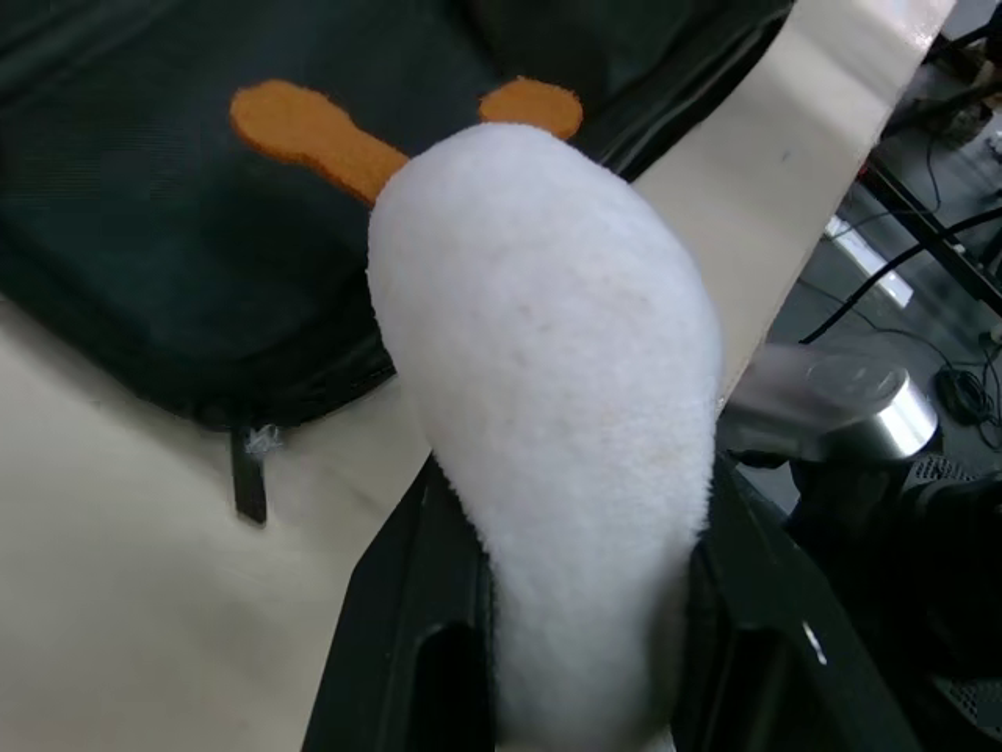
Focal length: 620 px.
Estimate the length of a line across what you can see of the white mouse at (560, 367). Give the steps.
Real span: about 7.2 cm
Opposite edges: (489, 124), (666, 722)
Span in pixels = sqrt((666 - 489)^2 + (722 - 124)^2) = 624 px
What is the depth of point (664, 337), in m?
0.063
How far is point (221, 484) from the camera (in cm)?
13.6
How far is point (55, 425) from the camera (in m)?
0.132
